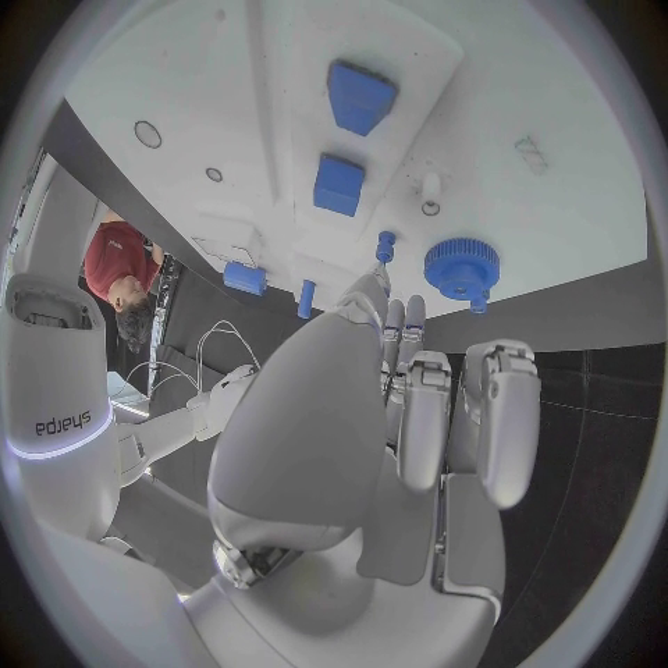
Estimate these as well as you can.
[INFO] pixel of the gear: (x=457, y=269)
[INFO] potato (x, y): Can't see any potato
